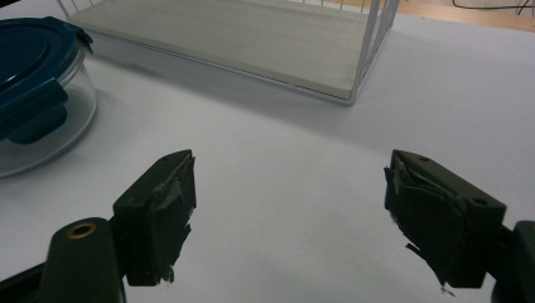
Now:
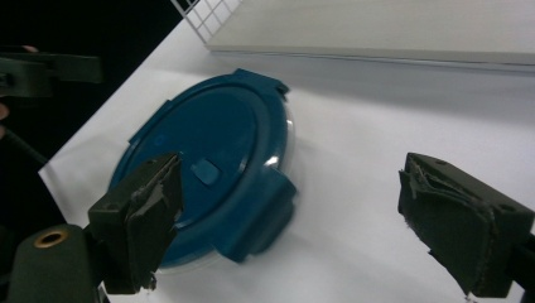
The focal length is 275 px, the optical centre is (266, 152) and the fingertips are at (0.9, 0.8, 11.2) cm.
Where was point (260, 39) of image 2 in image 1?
[127, 28]
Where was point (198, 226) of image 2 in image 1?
out of view
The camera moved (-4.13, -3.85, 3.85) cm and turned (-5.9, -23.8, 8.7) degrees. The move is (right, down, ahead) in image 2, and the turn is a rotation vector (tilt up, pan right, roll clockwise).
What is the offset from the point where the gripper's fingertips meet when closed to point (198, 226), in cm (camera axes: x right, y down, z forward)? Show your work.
In image 1: out of view, so can't triangulate
Depth ≈ 15.1 cm
Right of the camera = (x − centre x) × depth ÷ focal length = (198 − 266) × 15.1 ÷ 275 = -3.7 cm
Down from the camera = (y − centre y) × depth ÷ focal length = (226 − 152) × 15.1 ÷ 275 = 4.1 cm
Offset = (right, down, depth) − fingertips = (-3.7, 4.1, 15.1) − (0.9, 0.8, 11.2) = (-4.6, 3.3, 3.9) cm
Would closing now pinch that exact spot? no
